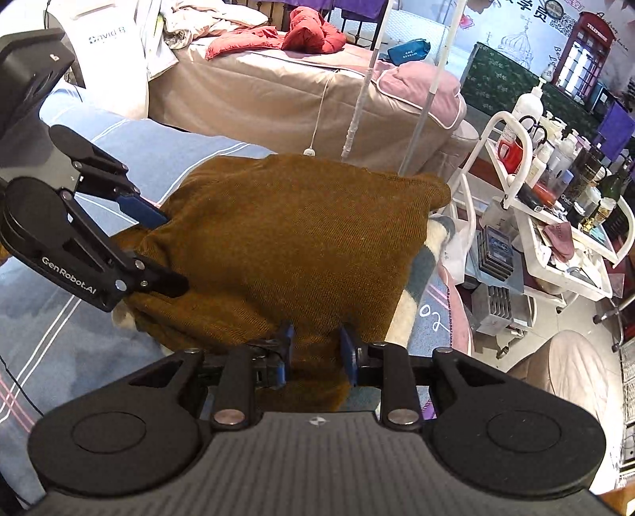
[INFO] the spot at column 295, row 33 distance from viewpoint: 82.4 centimetres.
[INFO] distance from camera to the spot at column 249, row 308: 16.7 centimetres.
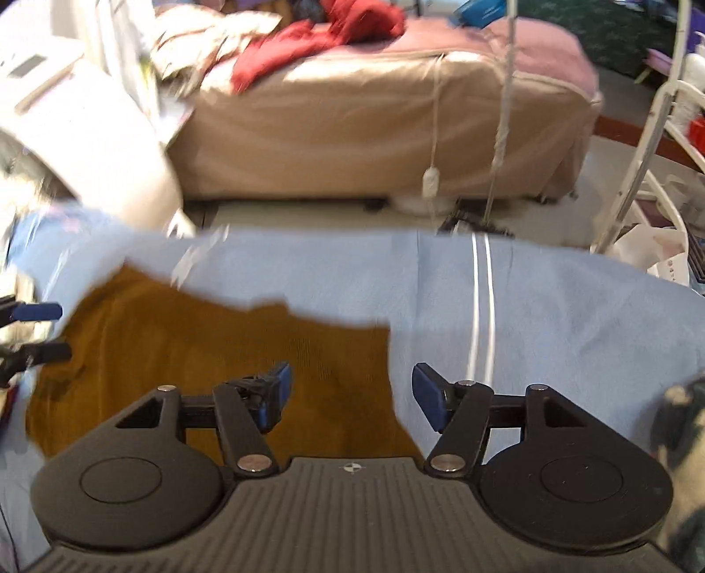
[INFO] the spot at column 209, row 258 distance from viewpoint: 33.9 centimetres.
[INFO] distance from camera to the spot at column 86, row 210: 53.1 centimetres.
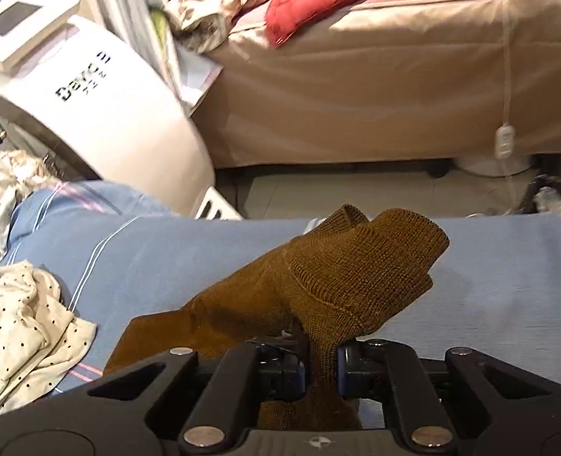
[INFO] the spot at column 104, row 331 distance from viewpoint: 42.4 centimetres.
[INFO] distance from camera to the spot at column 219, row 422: 6.1 centimetres.
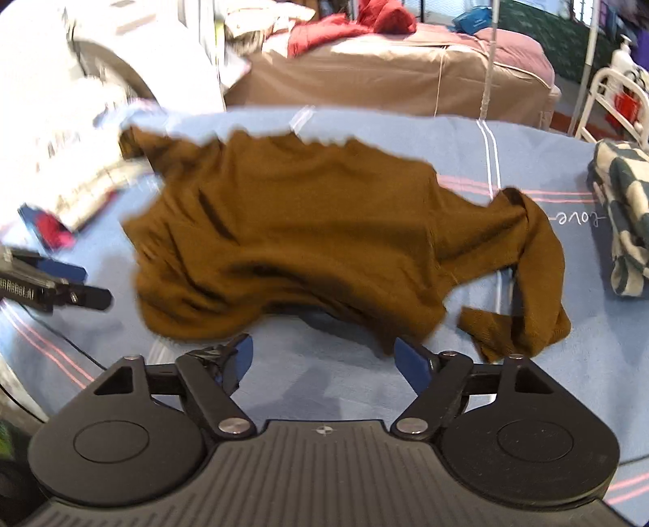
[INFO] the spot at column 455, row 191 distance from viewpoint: 35.6 centimetres.
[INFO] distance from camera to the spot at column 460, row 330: 25.1 centimetres.
